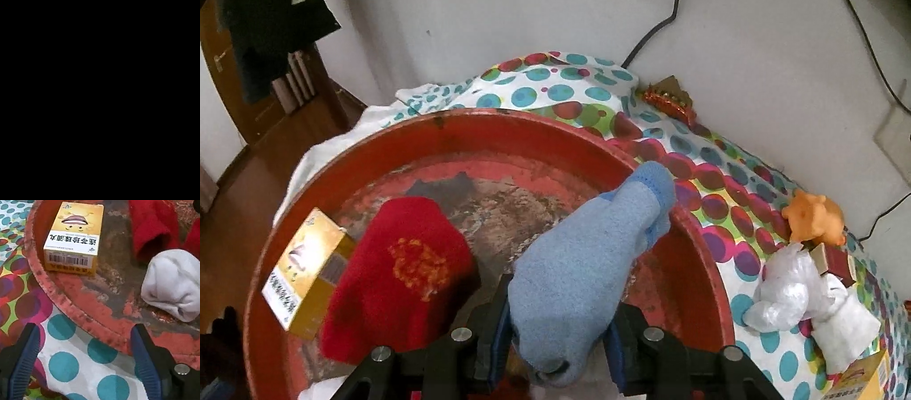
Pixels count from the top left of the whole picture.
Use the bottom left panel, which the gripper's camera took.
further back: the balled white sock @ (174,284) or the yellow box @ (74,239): the yellow box
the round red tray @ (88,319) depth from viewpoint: 13.8 centimetres
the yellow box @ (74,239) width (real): 5.1 centimetres
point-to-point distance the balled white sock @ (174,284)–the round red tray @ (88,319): 7.6 centimetres
